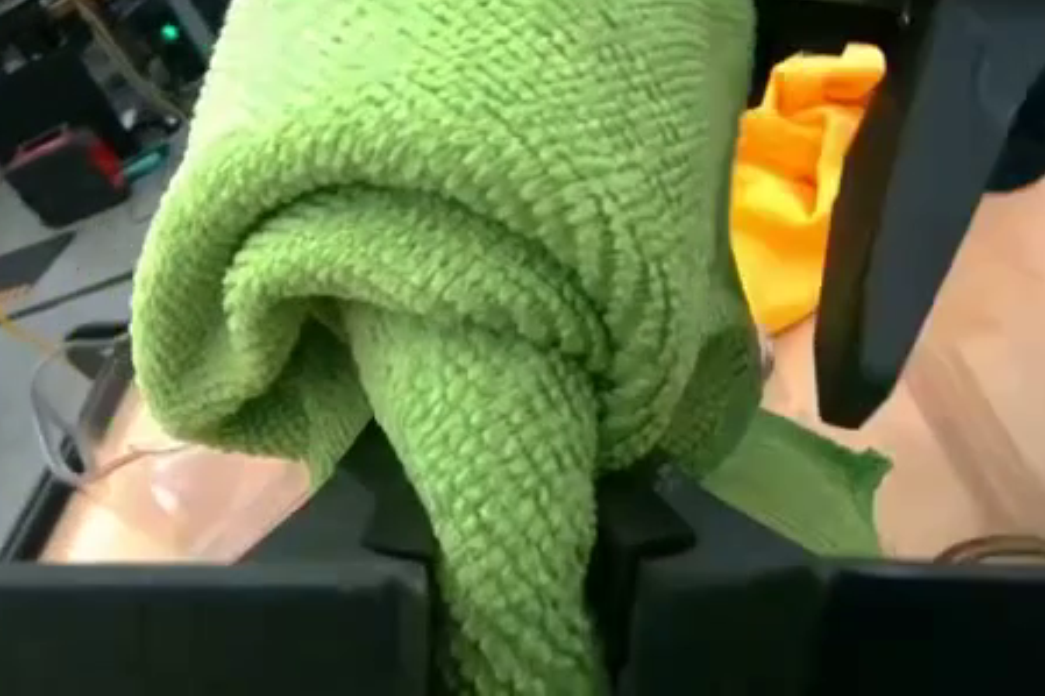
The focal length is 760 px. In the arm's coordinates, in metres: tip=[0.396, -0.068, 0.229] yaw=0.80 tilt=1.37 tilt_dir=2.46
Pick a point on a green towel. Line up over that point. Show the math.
Green towel: at (436, 264)
Going straight down, the gripper lands at: (487, 416)
Offset right in the picture ≈ 0.007 m (measured parallel to the ground, though from here the point appears left of the landing spot)
Offset up in the picture ≈ -0.019 m (measured parallel to the ground, though from here the point appears above the landing spot)
Picture right, in the arm's axes = (cos(yaw), sin(yaw)) = (cos(0.80), sin(0.80)) = (0.697, 0.717)
Picture up, in the arm's axes = (-sin(yaw), cos(yaw)) = (-0.717, 0.697)
Move = offset right × picture right + offset up × picture up = 0.007 × (0.697, 0.717) + (-0.019) × (-0.717, 0.697) = (0.019, -0.008) m
Goal = tip + move = (0.396, -0.068) + (0.019, -0.008) = (0.415, -0.076) m
Distance to move = √(0.019² + (-0.008)²) = 0.021 m
Already lined up (within 0.02 m)? 0.021 ≥ 0.02, so no
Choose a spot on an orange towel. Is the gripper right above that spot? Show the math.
Orange towel: at (797, 133)
Going straight down, the gripper lands at: (487, 416)
Offset right in the picture ≈ 0.154 m
Offset up in the picture ≈ 0.325 m
Picture right, in the arm's axes = (cos(yaw), sin(yaw)) = (cos(0.80), sin(0.80)) = (0.697, 0.717)
Picture up, in the arm's axes = (-sin(yaw), cos(yaw)) = (-0.717, 0.697)
Move = offset right × picture right + offset up × picture up = 0.154 × (0.697, 0.717) + 0.325 × (-0.717, 0.697) = (-0.126, 0.337) m
Goal = tip + move = (0.396, -0.068) + (-0.126, 0.337) = (0.270, 0.269) m
Distance to move = √((-0.126)² + 0.337²) = 0.360 m
Lined up (within 0.02 m)? 0.360 ≥ 0.02, so no
